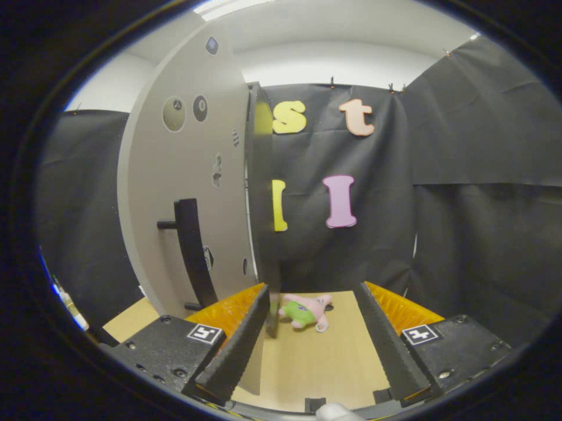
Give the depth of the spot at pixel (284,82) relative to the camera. About 92.7 centimetres
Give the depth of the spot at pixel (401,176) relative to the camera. About 82.1 centimetres
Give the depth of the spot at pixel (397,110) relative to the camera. About 78.4 centimetres
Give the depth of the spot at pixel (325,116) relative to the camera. About 89.6 centimetres
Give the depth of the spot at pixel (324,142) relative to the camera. About 90.8 centimetres
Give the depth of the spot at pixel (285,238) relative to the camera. About 97.8 centimetres
